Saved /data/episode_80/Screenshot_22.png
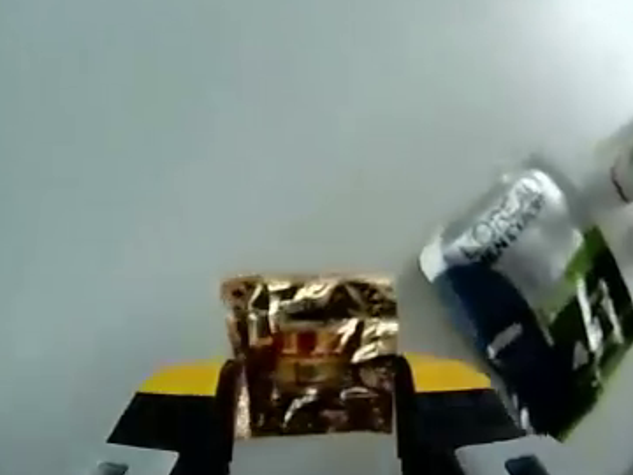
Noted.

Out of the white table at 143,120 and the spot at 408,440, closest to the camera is the spot at 408,440.
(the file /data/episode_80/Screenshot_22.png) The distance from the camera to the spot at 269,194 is 16.4cm.
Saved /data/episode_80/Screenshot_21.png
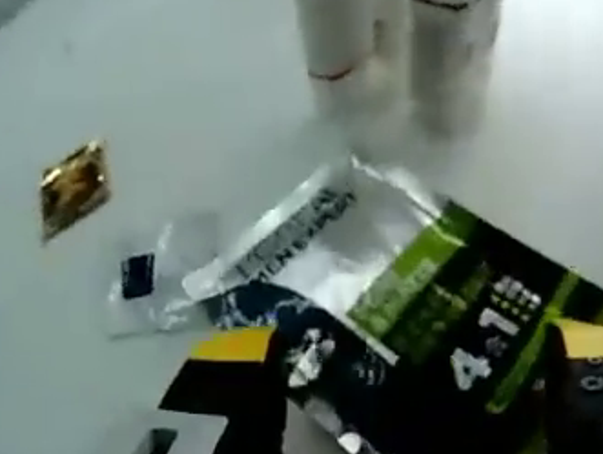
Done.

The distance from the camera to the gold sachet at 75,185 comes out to 23.4cm.
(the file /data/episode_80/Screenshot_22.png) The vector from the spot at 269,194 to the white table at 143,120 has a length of 7.3cm.
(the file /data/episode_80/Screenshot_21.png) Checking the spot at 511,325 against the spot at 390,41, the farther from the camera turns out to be the spot at 390,41.
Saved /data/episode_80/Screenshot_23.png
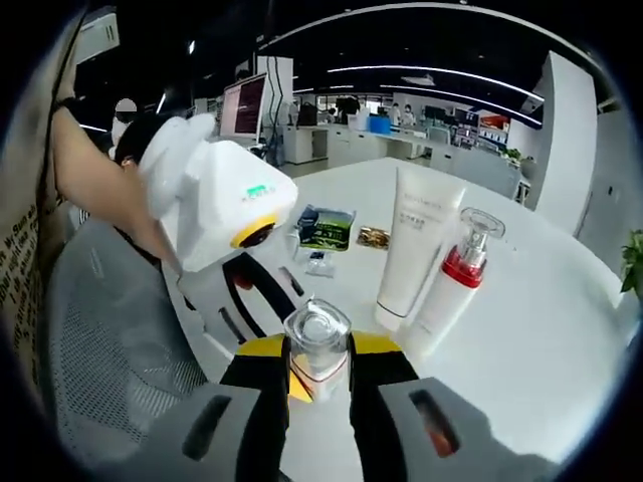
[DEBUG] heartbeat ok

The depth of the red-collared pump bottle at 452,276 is 13.8cm.
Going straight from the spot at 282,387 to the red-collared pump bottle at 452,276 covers 14.1cm.
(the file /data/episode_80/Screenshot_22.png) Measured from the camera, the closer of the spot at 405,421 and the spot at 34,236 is the spot at 405,421.
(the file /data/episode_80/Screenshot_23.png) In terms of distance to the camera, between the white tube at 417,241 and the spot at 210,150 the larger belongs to the white tube at 417,241.
